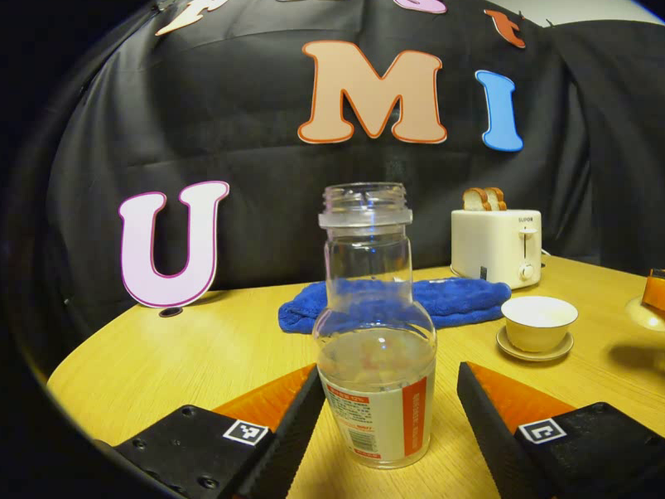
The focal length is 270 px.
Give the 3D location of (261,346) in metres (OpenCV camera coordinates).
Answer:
(-0.098, 0.140, 0.316)

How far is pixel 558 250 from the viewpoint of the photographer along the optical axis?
606 millimetres

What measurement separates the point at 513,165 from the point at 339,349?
73.5 centimetres

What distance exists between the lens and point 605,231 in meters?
0.53

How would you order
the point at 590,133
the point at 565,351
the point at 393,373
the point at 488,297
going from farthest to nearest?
the point at 590,133 > the point at 488,297 > the point at 565,351 > the point at 393,373

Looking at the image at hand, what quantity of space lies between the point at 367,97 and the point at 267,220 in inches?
15.34

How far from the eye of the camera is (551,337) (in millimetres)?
172

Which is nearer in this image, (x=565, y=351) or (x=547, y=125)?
(x=565, y=351)

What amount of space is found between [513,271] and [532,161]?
0.47 meters

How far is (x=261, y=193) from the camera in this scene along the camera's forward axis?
1.821 feet

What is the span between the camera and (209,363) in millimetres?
275

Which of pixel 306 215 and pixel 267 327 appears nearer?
pixel 267 327

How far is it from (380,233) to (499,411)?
99 mm

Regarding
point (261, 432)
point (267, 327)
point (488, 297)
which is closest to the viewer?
point (261, 432)

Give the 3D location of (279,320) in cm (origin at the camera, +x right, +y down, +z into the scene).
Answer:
(-7.9, 11.2, 36.1)

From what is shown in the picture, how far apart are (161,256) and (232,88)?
0.48m

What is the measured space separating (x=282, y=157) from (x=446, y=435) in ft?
1.92

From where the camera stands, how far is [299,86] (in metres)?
0.50

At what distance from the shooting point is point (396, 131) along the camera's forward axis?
542mm

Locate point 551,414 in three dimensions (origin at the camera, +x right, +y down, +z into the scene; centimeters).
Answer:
(8.2, 7.7, 5.7)

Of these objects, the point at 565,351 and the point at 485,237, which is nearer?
the point at 565,351

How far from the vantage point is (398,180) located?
568 millimetres

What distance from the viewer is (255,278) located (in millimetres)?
595
